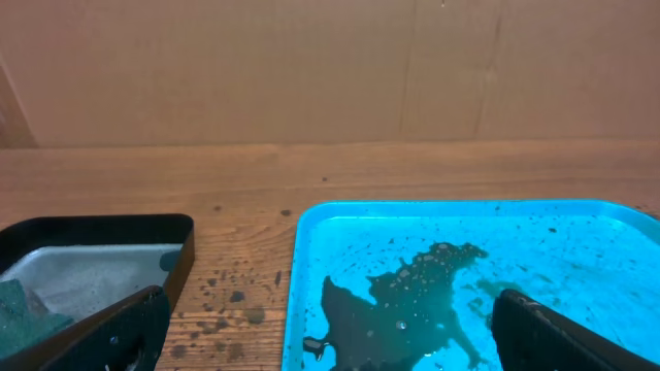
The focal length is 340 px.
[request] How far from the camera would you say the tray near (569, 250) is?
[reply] About 35.7 centimeters
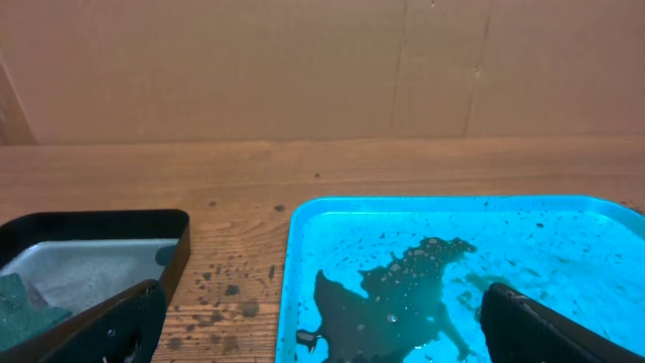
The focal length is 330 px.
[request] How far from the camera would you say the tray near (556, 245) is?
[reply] About 35.7 centimeters
